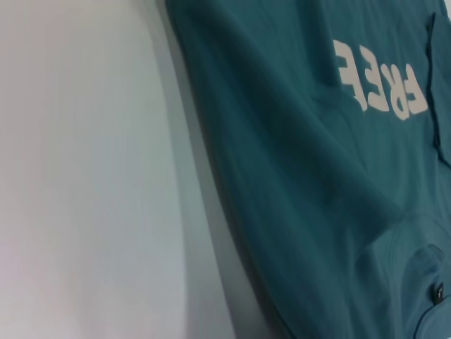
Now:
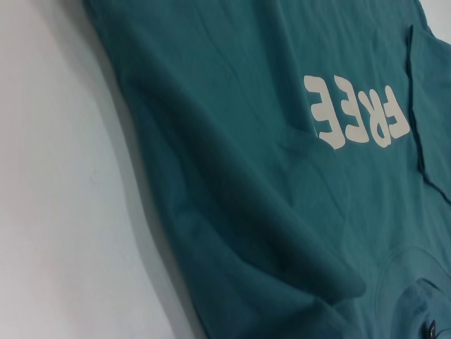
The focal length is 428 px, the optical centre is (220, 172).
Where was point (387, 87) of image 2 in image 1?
[407, 65]
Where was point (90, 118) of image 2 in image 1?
[144, 44]
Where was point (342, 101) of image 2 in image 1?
[366, 69]
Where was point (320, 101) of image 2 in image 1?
[346, 65]
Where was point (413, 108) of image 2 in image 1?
[431, 89]
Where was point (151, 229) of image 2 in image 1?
[193, 150]
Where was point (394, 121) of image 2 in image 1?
[413, 98]
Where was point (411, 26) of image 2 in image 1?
[433, 13]
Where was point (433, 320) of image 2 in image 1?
[441, 283]
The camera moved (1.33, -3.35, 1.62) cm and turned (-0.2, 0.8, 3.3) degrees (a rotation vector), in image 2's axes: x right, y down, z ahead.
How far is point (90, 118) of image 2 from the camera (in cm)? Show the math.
In image 1: (144, 44)
Lens distortion: small
Corrected for the turn = (144, 44) rotated by (0.2, -0.8, -3.3) degrees = (130, 47)
Parallax in y = 47 - 118 = -71 px
Pixels from centre = 47 - 172 = -125 px
Depth = (focal length · move down - pixels from centre · move ahead) / parallax = (428 · (-3.35) - (-125) · 1.62) / (-71) = (-1433.8 - (-202.5)) / (-71) = -1231.3 / (-71) = 17.3 cm
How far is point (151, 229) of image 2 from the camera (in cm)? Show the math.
In image 1: (193, 150)
Lens distortion: small
Corrected for the turn = (193, 150) rotated by (0.2, -0.8, -3.3) degrees = (186, 150)
Parallax in y = 150 - 229 = -79 px
Pixels from centre = 150 - 172 = -22 px
Depth = (focal length · move down - pixels from centre · move ahead) / parallax = (428 · (-3.35) - (-22) · 1.62) / (-79) = (-1433.8 - (-35.64)) / (-79) = -1398.16 / (-79) = 17.7 cm
